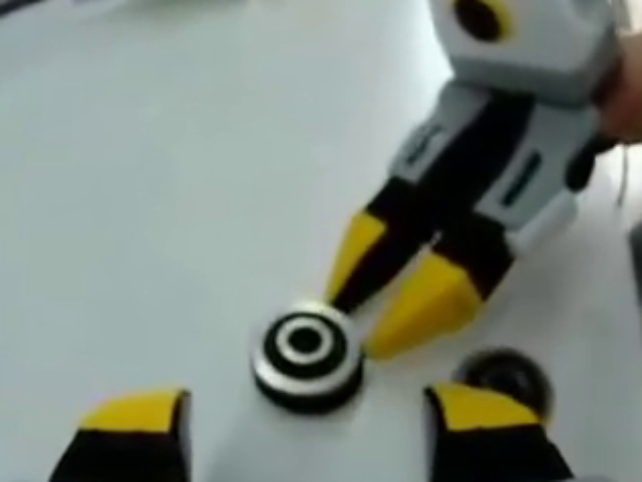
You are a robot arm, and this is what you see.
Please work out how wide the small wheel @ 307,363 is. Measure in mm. I'd say 40 mm.
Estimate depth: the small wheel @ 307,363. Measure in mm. About 144 mm.
